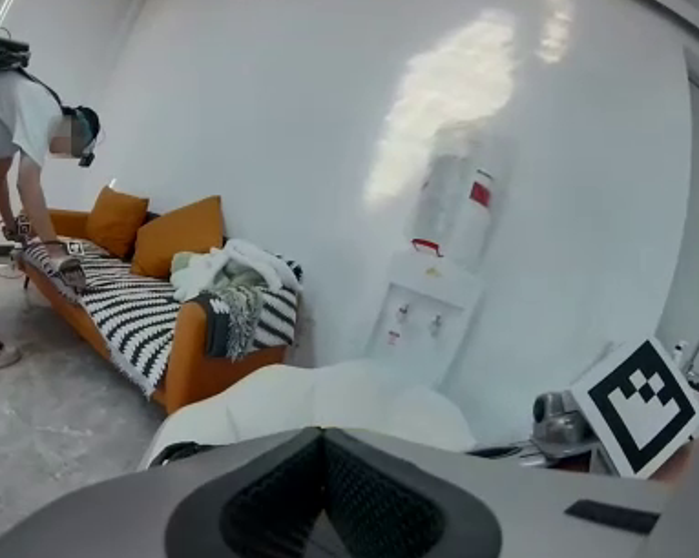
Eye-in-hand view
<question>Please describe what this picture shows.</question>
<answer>The picture shows a room with white walls, where a person leans over an orange sofa with cushions and a striped cover, while a water dispenser and a black-and-white square marker are visible to the right.</answer>
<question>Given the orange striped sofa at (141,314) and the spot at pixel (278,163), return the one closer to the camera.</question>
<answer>orange striped sofa at (141,314)</answer>
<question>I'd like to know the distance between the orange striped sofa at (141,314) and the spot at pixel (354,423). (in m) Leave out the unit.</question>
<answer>0.77</answer>
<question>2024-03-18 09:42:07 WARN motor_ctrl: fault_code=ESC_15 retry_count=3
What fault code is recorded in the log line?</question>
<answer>The recorded fault code is ESC_15.</answer>
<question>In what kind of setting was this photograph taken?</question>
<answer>It was taken indoors, in a room with plain white walls and a grey floor.</answer>
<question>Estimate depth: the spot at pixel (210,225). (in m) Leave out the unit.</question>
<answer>1.21</answer>
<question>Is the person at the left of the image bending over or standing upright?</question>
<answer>Bending over</answer>
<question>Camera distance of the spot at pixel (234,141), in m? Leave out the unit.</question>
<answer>1.29</answer>
